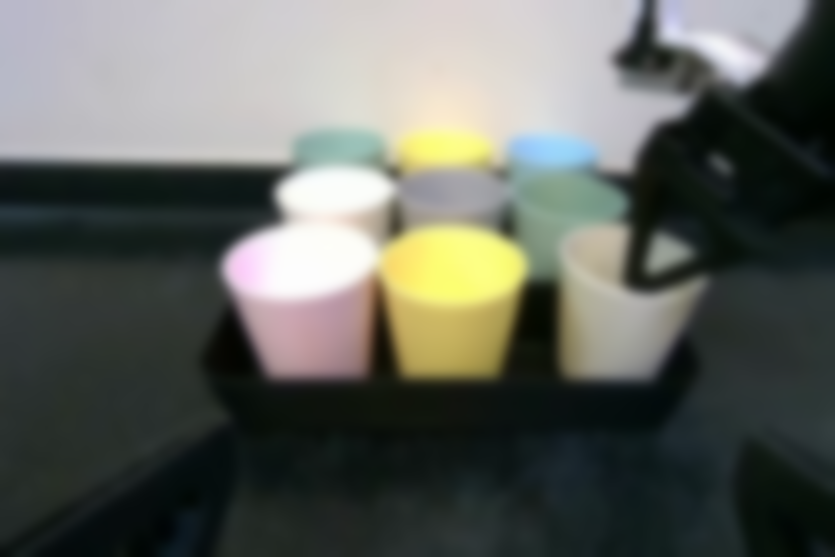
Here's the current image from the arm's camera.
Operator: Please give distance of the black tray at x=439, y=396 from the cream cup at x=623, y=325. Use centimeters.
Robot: 9.6 centimeters
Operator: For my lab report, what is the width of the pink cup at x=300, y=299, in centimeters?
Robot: 6.4 centimeters
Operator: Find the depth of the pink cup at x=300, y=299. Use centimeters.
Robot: 22.9 centimeters
